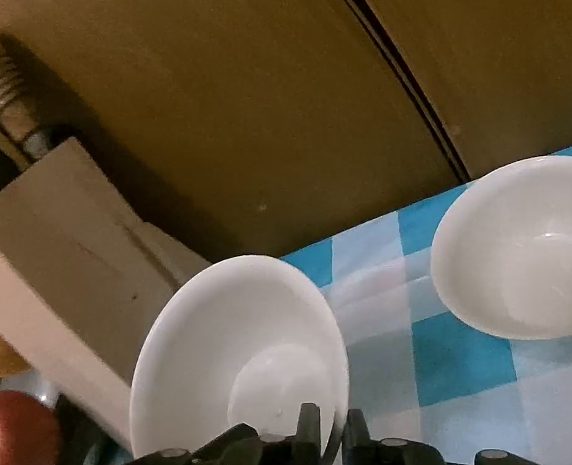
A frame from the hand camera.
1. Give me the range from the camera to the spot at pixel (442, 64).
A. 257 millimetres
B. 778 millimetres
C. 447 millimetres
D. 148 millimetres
A.
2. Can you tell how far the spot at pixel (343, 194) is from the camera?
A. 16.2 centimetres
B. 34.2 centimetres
B.
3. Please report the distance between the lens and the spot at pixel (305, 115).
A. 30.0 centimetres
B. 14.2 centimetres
A.
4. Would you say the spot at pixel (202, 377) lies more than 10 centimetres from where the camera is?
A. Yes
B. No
A.
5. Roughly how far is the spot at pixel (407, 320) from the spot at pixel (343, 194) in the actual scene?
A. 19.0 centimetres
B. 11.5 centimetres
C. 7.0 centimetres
B.
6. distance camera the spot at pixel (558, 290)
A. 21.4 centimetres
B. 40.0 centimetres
A.
